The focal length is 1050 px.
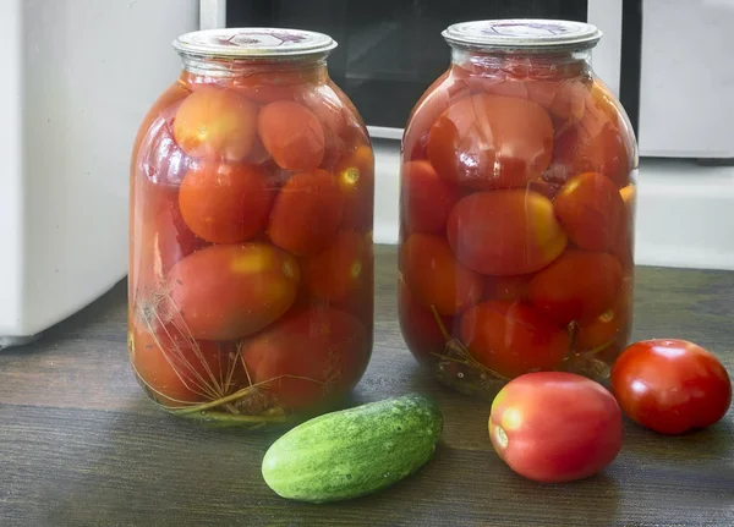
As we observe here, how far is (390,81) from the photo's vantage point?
111cm

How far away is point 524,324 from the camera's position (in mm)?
742

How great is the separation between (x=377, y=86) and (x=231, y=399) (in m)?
0.50

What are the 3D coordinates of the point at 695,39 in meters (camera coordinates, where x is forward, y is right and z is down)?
(1.07, 0.34, -0.23)

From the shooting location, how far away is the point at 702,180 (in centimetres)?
113

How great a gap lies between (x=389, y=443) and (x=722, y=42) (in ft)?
2.09

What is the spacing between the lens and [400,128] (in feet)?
3.70

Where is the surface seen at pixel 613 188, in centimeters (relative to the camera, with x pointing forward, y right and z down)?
(75, 18, -5)

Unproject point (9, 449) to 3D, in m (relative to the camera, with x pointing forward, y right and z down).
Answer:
(0.71, -0.24, 0.13)

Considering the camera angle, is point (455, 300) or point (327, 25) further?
point (327, 25)

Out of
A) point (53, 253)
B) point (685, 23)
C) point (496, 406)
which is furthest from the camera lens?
point (685, 23)

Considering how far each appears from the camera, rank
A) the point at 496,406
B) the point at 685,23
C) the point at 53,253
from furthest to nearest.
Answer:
the point at 685,23, the point at 53,253, the point at 496,406

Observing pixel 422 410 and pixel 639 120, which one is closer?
pixel 422 410

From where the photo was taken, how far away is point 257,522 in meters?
0.62

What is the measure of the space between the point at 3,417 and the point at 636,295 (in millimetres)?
601

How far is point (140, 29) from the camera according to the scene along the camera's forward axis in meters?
1.01

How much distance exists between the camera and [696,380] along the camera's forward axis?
0.72m

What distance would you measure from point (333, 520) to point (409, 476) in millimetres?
70

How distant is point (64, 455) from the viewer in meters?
0.71

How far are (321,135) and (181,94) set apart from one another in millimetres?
101

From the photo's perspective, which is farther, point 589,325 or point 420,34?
point 420,34

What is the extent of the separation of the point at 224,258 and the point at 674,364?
0.32 meters

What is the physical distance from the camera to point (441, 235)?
0.76 m
